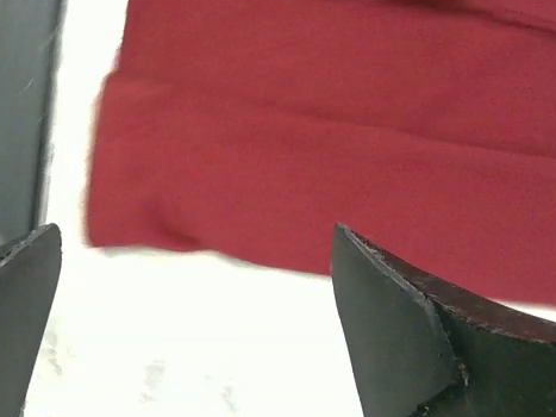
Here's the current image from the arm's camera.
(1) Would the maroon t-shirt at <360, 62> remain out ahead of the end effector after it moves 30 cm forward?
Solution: No.
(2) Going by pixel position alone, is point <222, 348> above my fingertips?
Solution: No.
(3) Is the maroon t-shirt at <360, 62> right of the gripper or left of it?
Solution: Right.
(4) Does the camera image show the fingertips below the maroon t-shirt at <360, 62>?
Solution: Yes.
